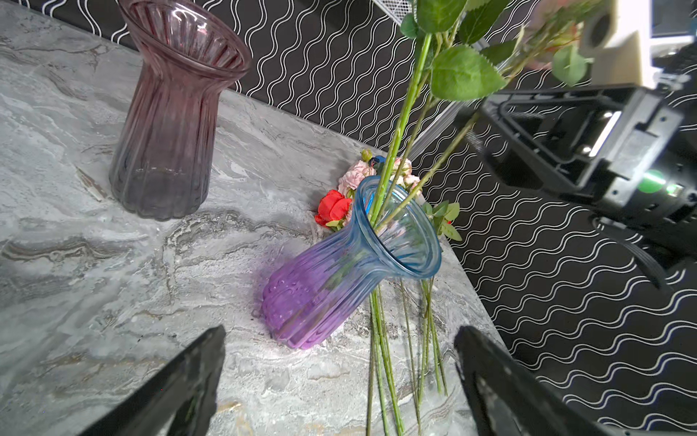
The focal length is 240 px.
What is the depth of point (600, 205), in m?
0.16
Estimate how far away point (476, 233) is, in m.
0.78
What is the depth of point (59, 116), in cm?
31.1
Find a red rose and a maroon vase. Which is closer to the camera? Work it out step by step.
Red rose: at (335, 205), depth: about 46.5 cm
Maroon vase: at (146, 174), depth: about 26.2 cm
Depths: 26.2 < 46.5
Closer to the camera: maroon vase
